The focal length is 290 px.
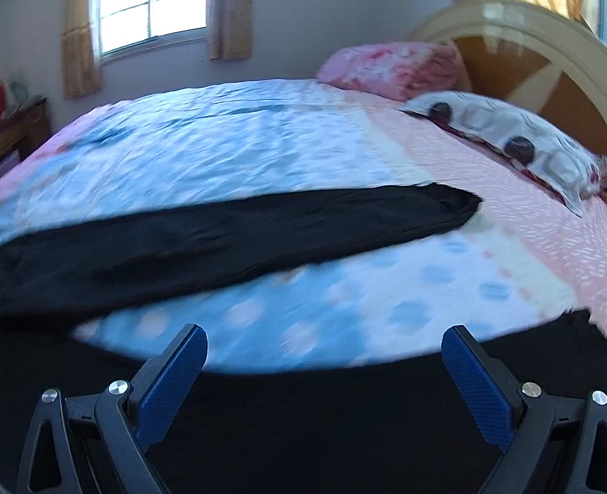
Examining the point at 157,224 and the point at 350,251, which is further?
the point at 157,224

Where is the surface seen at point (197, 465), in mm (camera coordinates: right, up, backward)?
(-73, -144, -139)

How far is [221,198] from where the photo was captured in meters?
0.38

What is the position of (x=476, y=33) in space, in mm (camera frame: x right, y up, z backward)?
(694, 884, -764)

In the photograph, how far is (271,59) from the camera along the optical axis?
1.83 m

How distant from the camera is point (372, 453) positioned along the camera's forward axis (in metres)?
0.13

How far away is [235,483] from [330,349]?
0.392 ft

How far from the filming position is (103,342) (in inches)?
8.13

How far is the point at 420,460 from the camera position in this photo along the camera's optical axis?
122mm

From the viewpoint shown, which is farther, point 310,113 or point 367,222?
point 310,113

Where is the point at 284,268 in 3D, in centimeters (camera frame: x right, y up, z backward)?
(-1.8, -2.1, -27.3)

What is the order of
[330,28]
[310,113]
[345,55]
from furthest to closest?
[330,28] → [345,55] → [310,113]

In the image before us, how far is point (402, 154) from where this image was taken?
1.695 feet

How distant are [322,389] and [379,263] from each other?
135 mm

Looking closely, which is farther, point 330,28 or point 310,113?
point 330,28

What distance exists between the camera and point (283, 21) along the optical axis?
164.5 centimetres

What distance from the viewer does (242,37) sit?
1.63 meters

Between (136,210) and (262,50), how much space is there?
1.99 m

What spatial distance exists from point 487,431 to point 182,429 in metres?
0.18

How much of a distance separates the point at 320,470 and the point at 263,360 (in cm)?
9.2

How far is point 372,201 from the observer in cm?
36.6

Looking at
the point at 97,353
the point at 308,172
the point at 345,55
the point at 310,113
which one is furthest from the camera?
the point at 345,55

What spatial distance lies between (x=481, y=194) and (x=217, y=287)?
40.6 centimetres
